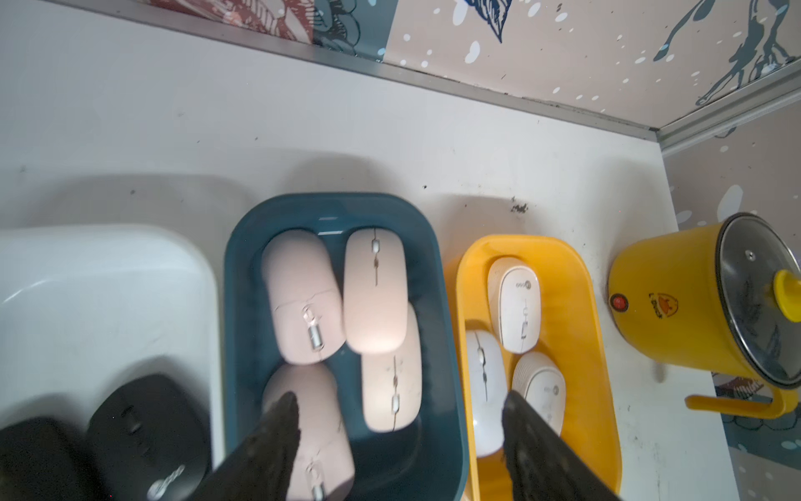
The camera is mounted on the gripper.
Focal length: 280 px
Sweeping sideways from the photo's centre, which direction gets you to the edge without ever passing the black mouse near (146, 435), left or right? right
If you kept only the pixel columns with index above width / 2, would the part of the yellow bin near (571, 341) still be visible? yes
